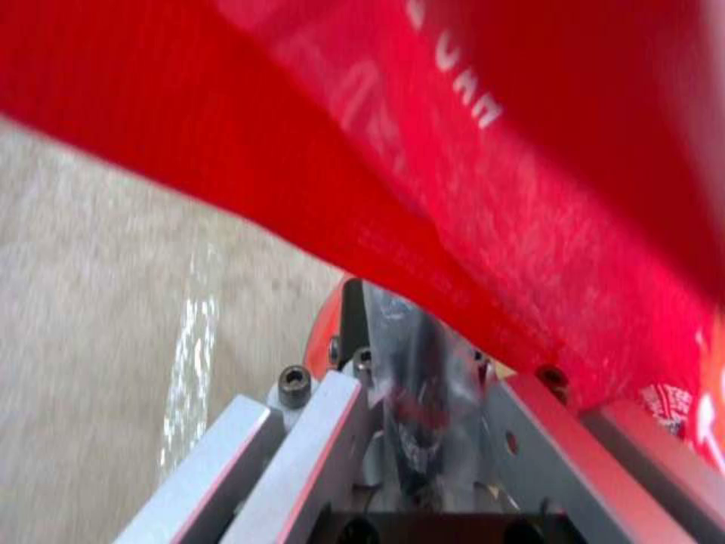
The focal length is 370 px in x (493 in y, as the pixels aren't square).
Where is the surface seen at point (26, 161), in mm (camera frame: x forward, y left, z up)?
(471, 433, 105)

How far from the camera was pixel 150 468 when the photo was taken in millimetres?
362

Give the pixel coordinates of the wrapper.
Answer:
(469, 152)

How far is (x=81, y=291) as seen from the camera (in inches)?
16.46

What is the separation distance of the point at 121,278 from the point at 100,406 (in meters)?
0.120

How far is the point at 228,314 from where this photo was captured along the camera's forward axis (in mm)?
456

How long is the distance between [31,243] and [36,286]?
4.8cm

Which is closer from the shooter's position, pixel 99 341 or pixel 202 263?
pixel 99 341

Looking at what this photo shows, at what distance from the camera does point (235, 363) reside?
43.1 cm

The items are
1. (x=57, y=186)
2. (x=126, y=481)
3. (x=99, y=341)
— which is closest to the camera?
(x=126, y=481)

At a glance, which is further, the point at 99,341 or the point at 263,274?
the point at 263,274

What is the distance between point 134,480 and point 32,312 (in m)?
0.185

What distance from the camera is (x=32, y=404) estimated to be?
35.7 centimetres

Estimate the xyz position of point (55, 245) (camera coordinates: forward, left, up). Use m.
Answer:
(0.434, 0.364, 0.022)

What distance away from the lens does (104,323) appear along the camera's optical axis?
0.410 meters

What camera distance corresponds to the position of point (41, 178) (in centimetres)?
46.6

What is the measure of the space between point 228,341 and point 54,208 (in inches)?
9.93

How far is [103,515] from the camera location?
33.4 cm
